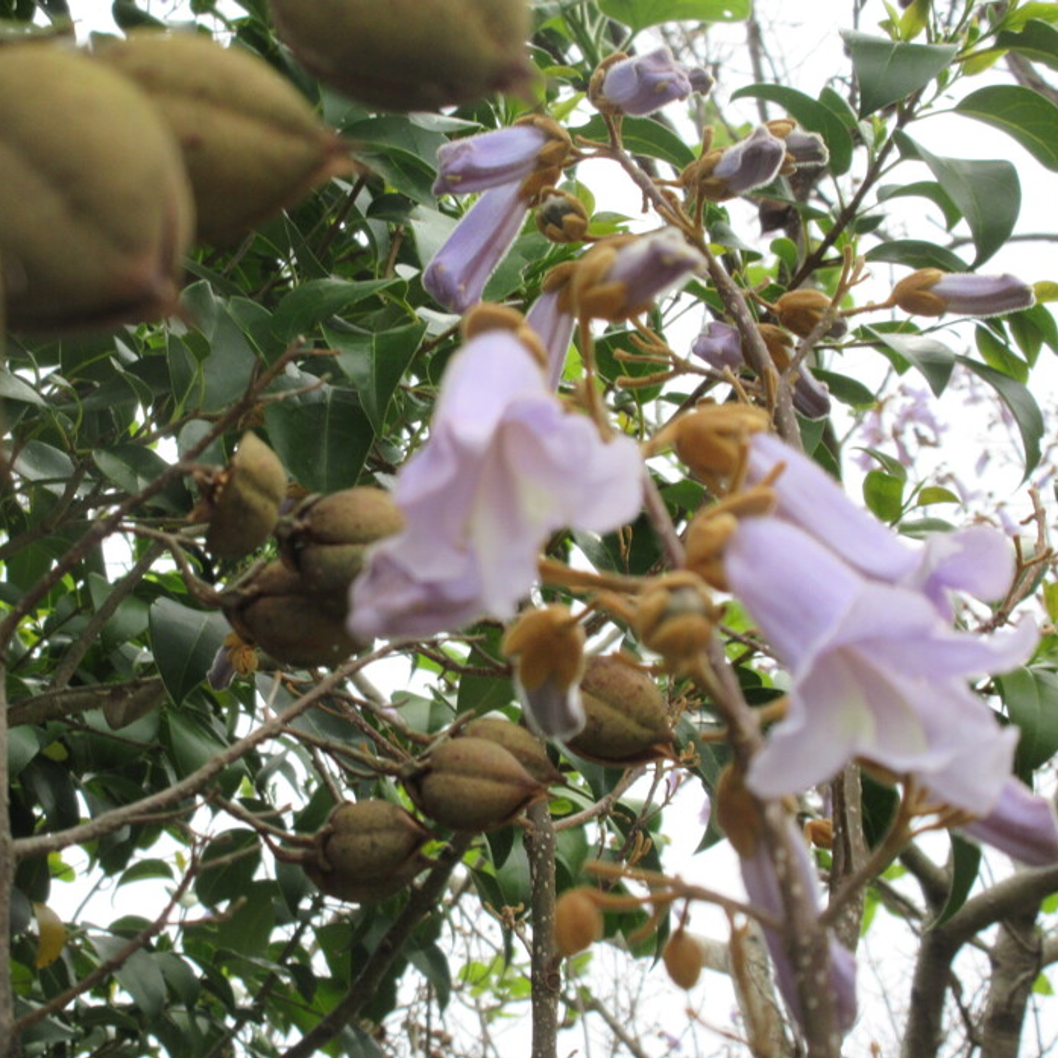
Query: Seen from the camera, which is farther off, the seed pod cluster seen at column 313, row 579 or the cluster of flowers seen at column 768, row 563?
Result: The seed pod cluster.
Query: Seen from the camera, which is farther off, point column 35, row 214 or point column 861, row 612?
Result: Point column 861, row 612.
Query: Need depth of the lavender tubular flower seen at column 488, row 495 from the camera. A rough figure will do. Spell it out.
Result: Forty-five centimetres.
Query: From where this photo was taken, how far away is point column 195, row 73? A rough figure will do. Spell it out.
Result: Forty-two centimetres.
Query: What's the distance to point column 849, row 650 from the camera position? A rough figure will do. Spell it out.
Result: Forty-six centimetres.
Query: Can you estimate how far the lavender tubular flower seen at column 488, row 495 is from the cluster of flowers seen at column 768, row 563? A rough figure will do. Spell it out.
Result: Six centimetres.
